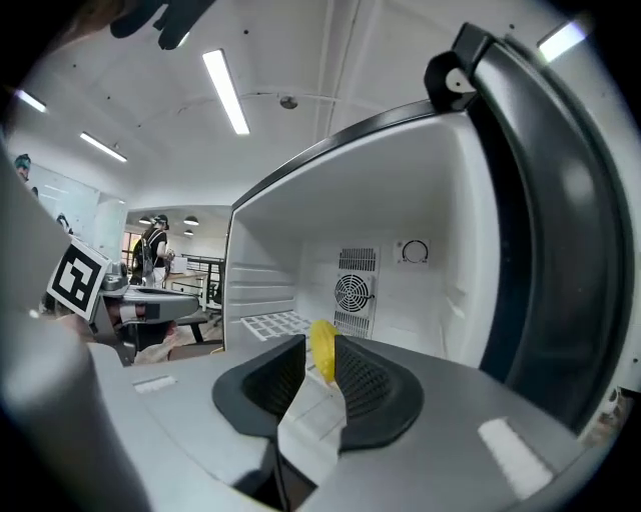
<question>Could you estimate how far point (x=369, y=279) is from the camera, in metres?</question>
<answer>0.291 metres</answer>
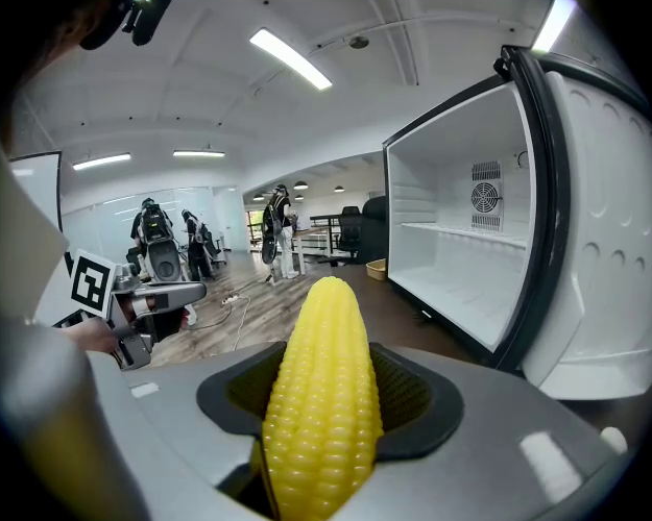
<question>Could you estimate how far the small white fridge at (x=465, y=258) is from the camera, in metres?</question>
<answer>0.391 metres</answer>
